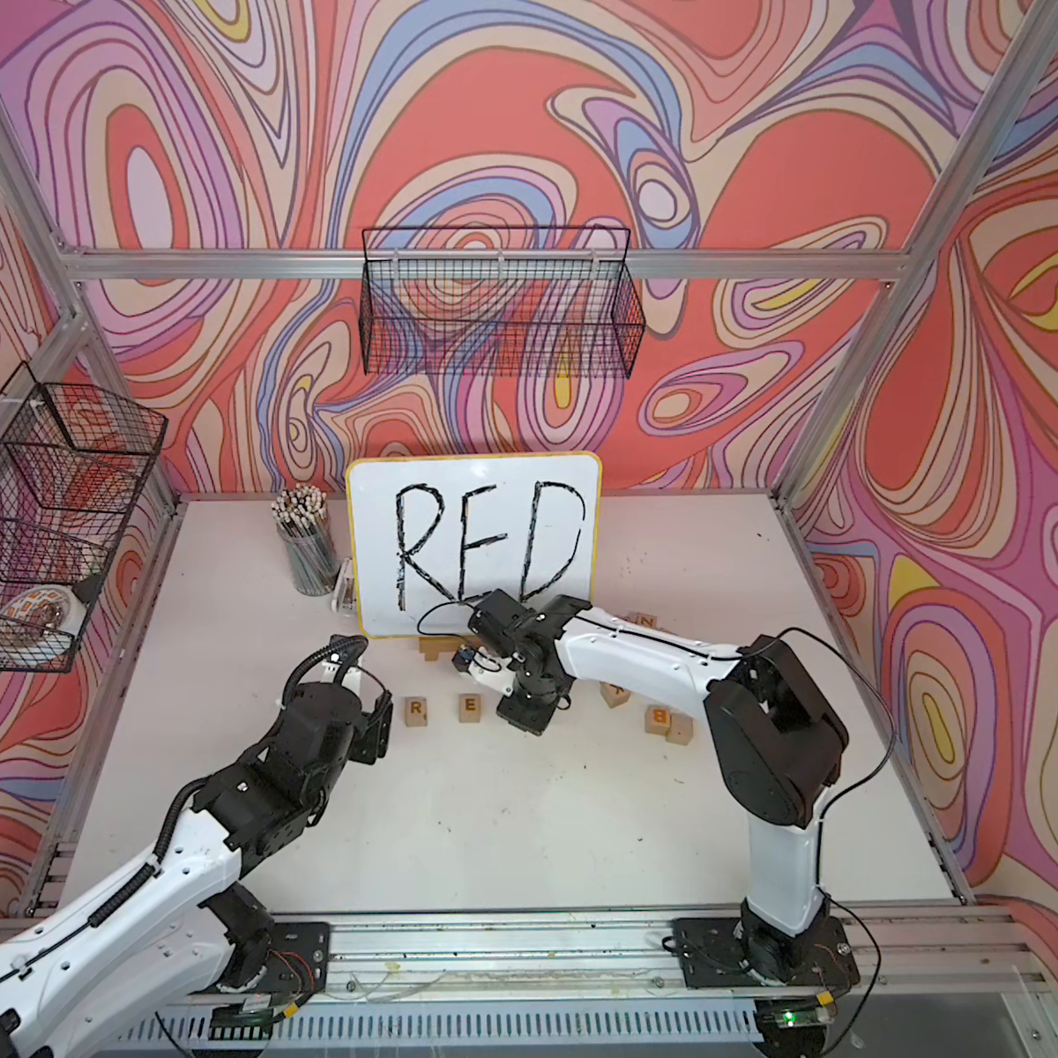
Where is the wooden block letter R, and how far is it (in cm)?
(416, 711), 91.8 cm
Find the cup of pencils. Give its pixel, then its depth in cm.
(301, 515), 94.7 cm
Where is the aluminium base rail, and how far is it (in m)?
(278, 982), 0.729 m
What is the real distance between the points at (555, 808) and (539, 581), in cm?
31.0
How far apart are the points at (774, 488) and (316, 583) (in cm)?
89.4
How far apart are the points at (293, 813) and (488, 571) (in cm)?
45.4
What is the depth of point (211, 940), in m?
0.616
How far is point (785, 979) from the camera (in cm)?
66.7
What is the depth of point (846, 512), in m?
1.085
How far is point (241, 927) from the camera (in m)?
0.641
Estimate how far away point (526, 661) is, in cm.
68.8
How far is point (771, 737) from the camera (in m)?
0.502
